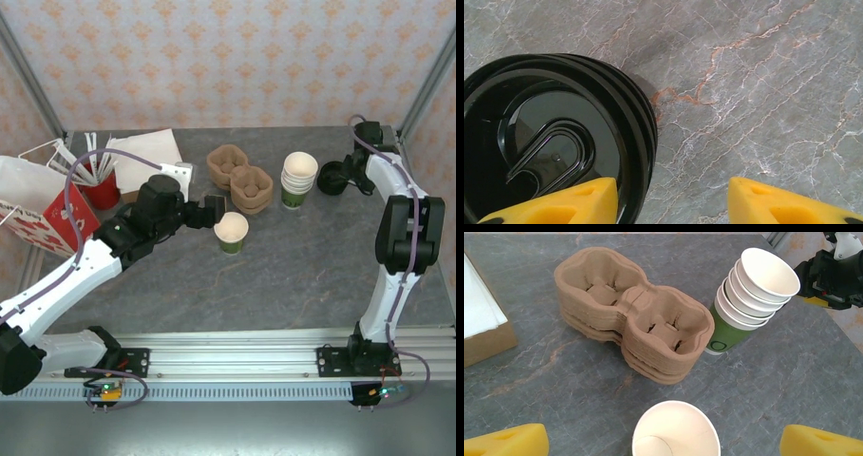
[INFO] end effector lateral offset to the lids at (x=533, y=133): left 66 mm
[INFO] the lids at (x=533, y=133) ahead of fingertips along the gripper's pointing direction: 35 mm
